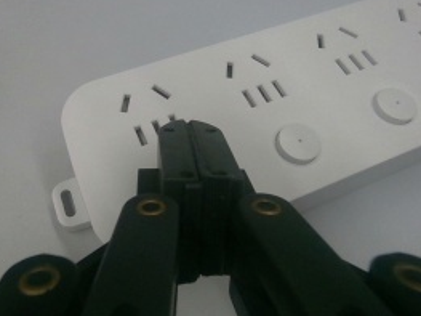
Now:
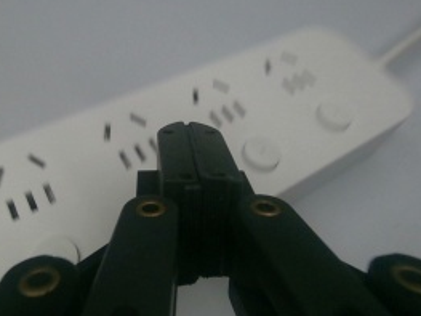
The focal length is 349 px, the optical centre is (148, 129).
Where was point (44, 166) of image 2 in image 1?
[168, 97]
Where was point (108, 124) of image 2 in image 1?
[230, 63]
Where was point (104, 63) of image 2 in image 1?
[209, 8]
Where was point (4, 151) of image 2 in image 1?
[129, 81]
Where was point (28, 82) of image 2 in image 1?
[133, 22]
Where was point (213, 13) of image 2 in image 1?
out of view
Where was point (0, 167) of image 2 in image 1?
[127, 95]
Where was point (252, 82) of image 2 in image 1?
[383, 31]
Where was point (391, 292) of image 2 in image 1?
on the gripper
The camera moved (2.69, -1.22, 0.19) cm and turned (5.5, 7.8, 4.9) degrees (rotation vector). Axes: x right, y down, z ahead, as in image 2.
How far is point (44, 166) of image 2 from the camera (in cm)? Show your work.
Same point in image 1: (168, 97)
Lens distortion: small
Corrected for the turn = (168, 97) rotated by (-5.5, -7.8, -4.9) degrees = (119, 131)
Disparity in x = 119 - 44 = 75 px
Pixels from centre = 119 - 148 = -29 px
Depth = (focal length · move right - pixels from centre · move ahead) / disparity = (349 · 2.69 - (-29) · 0.19) / 75 = (938.81 - (-5.51)) / 75 = 944.32 / 75 = 12.6 cm
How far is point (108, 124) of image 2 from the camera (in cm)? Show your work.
Same point in image 1: (230, 63)
Lens distortion: small
Corrected for the turn = (230, 63) rotated by (-5.5, -7.8, -4.9) degrees = (176, 94)
Disparity in x = 176 - 108 = 68 px
Pixels from centre = 176 - 148 = 28 px
Depth = (focal length · move right - pixels from centre · move ahead) / disparity = (349 · 2.69 - 28 · 0.19) / 68 = (938.81 - 5.32) / 68 = 933.49 / 68 = 13.7 cm
